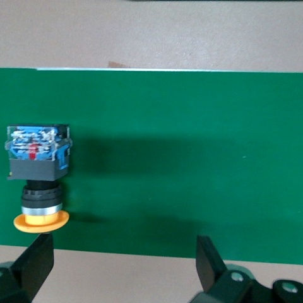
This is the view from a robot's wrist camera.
Between the green conveyor belt seen at (204,158) and the spot at (302,39), the object deeper in the scene is the spot at (302,39).
The distance from the spot at (164,249) to the yellow-capped button seen at (37,180) is 0.113 metres.
The 3D distance between the green conveyor belt seen at (204,158) and the spot at (32,82) comes to 0.140 metres.
The camera is separated from the spot at (164,249) by 0.199 metres.
In camera coordinates, the spot at (141,79) has a depth of 0.175 metres.
The camera is separated from the spot at (32,82) by 0.179 metres.
The yellow-capped button seen at (37,180) lies at roughly 0.162 metres from the camera.
